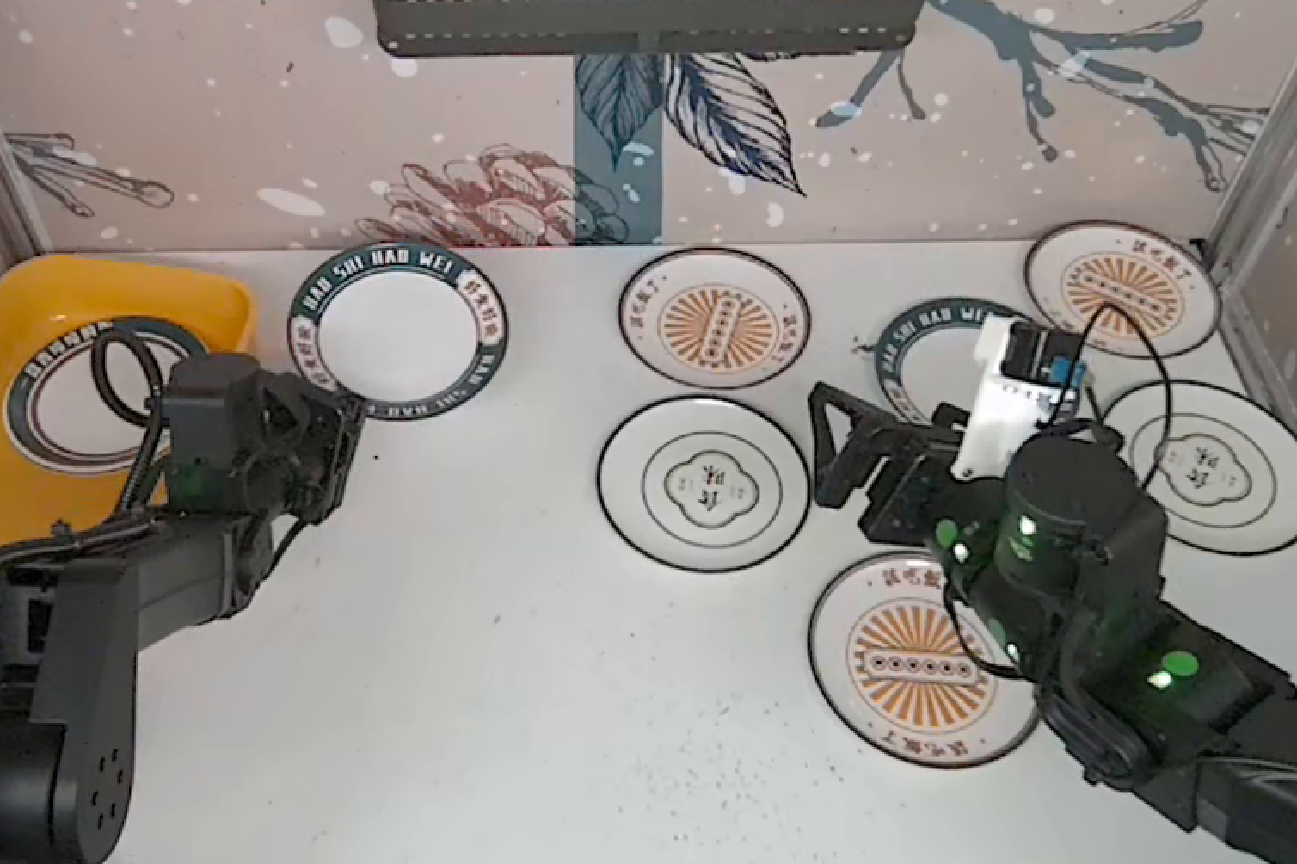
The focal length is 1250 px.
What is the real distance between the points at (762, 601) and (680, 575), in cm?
6.8
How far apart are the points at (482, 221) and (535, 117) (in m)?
0.14
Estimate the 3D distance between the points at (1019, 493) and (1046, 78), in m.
0.67
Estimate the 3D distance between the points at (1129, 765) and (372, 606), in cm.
59.1
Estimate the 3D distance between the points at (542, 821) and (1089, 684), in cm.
43.1
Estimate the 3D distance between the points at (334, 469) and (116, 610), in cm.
30.6
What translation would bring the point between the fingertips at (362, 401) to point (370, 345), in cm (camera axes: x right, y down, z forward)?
0.1, -4.6, 3.7
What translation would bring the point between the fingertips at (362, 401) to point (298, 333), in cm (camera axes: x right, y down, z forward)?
-5.5, -5.5, 2.2
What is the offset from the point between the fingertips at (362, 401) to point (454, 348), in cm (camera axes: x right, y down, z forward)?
7.0, -4.3, 3.6
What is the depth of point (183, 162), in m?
1.19
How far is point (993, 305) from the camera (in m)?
1.18
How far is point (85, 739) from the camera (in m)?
0.50
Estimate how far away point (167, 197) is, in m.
1.21
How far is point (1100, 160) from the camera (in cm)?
118.8
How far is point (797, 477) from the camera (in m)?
1.05
